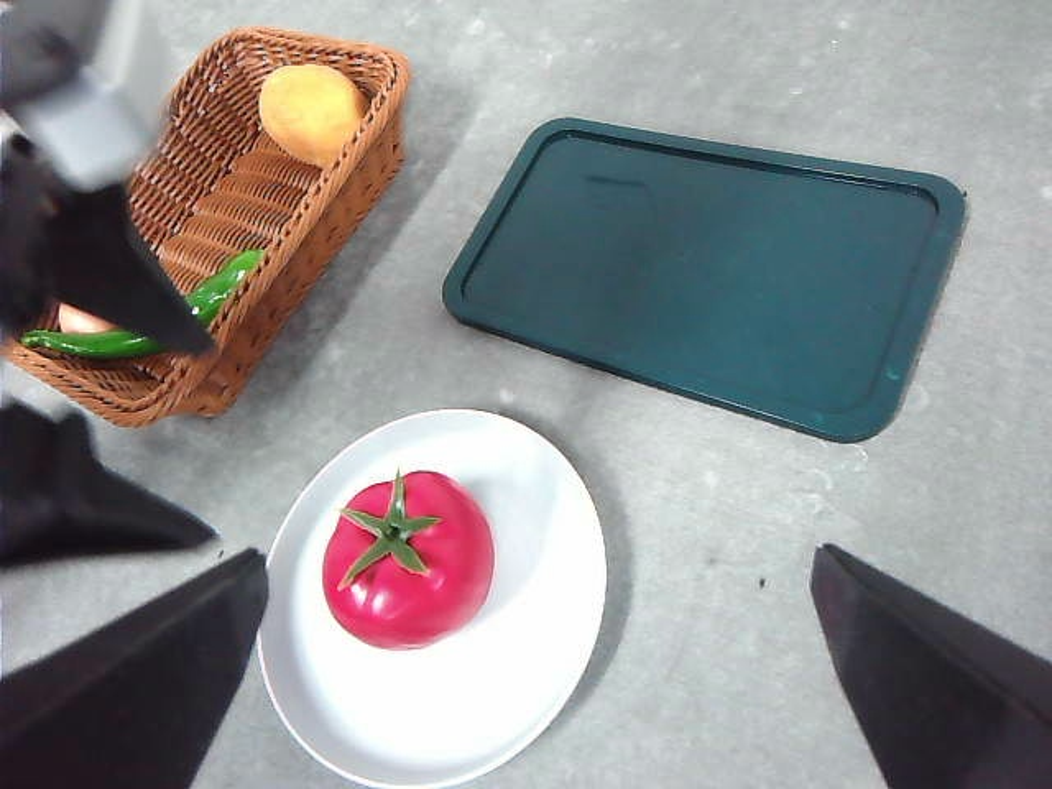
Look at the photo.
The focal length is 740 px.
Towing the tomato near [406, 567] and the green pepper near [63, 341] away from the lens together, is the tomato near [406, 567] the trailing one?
yes
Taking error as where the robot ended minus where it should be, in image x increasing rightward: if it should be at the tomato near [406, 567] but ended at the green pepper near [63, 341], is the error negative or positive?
negative
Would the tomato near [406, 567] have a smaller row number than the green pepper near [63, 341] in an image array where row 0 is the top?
no
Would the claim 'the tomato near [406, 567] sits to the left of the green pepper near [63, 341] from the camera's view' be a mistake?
yes
